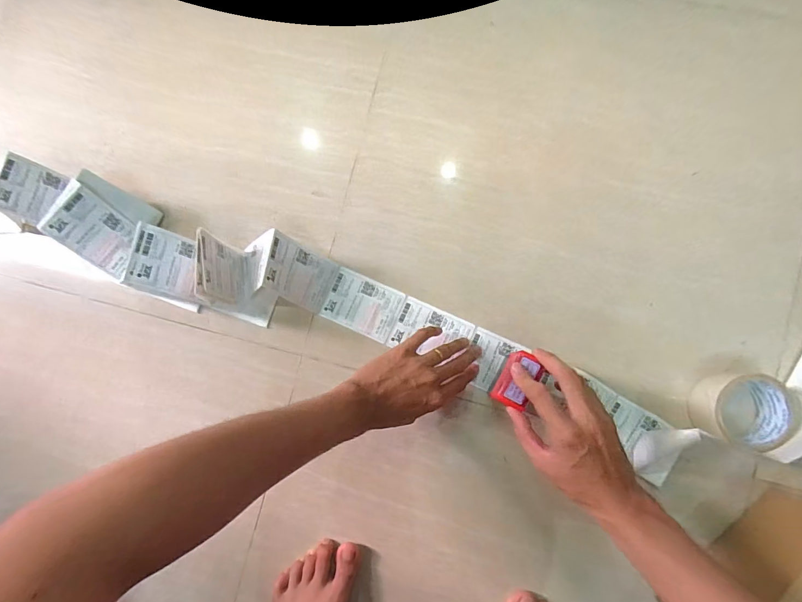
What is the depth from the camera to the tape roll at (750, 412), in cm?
48.1
